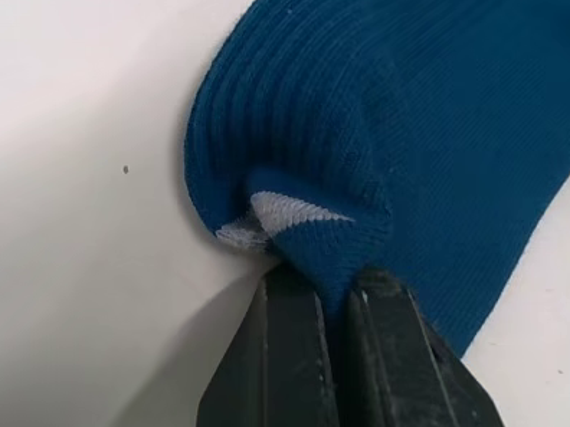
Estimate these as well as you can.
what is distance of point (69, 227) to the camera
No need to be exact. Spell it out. nine centimetres
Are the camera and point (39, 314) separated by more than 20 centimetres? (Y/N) N
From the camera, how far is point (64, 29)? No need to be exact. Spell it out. ten centimetres
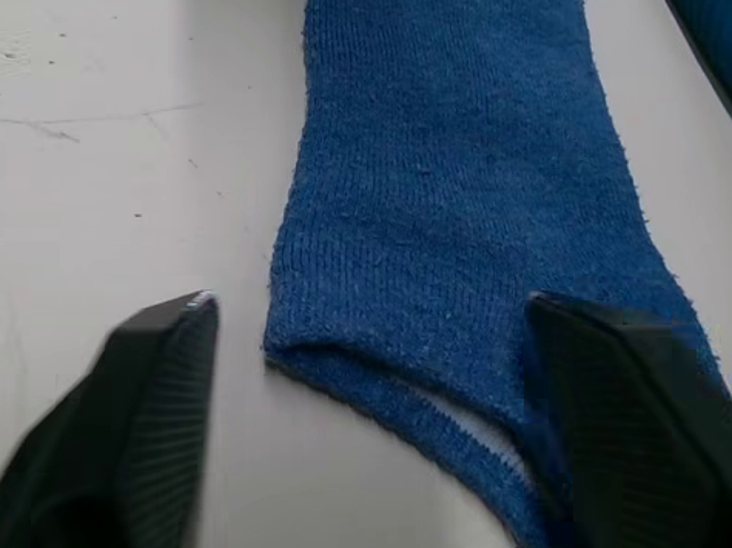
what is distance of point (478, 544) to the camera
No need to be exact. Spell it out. ten centimetres
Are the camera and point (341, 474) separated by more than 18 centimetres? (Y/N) N
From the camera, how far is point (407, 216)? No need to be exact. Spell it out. eleven centimetres
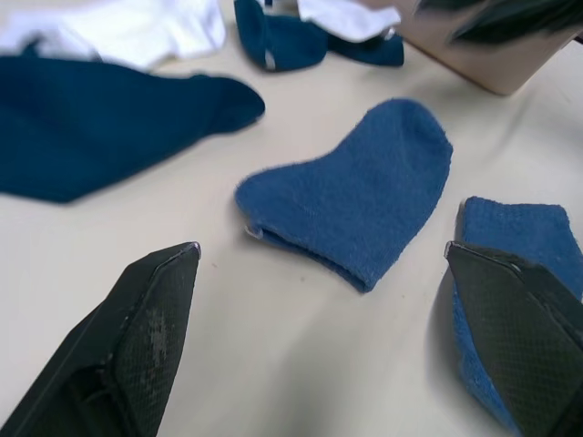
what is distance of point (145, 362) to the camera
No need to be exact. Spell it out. seven centimetres
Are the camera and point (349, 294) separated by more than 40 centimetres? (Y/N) N
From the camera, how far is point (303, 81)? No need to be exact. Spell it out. twenty-nine centimetres
